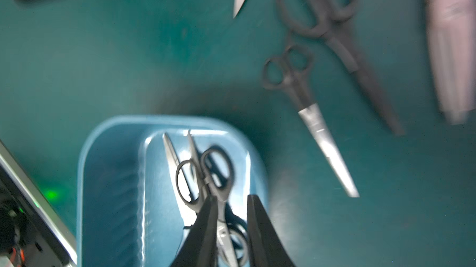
Query: Horizontal and vertical move so the jaws point at the black-handled scissors at (332, 29), in centimeters? A rough figure will do.
Result: right by 10 centimetres; up by 7 centimetres
Query: Tell me the along-axis distance from the gripper's tips to the black-handled scissors at (332, 29). Measure in centimeters. A rough figure will do.
Result: 13 centimetres
